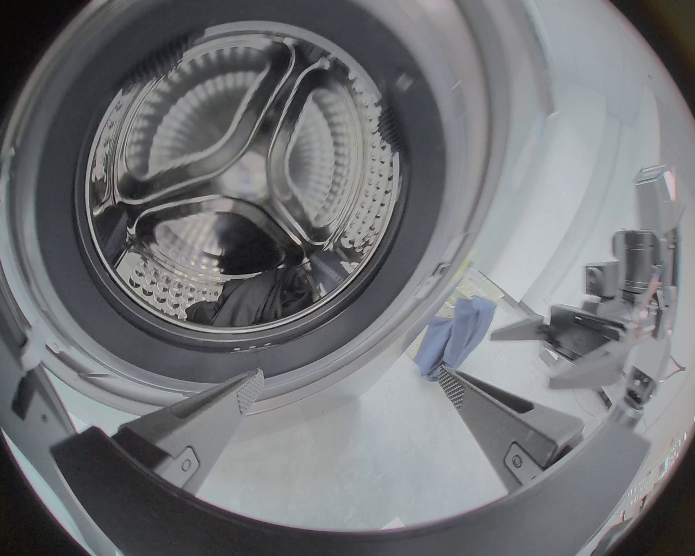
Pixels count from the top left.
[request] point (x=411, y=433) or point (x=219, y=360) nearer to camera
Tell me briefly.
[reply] Point (x=219, y=360) is nearer the lens.
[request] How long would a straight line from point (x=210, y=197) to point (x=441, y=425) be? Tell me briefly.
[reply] Close to 87.3 centimeters.
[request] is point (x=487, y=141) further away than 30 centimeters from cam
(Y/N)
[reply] N
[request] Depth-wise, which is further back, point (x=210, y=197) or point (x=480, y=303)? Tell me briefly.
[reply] Point (x=480, y=303) is farther.
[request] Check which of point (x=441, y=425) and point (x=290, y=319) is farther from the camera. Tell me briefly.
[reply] Looks like point (x=441, y=425).
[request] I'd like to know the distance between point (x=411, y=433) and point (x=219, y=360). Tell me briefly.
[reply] The distance is about 57.3 centimeters.
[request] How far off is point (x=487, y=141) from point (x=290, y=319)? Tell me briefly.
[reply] The distance is about 30.7 centimeters.
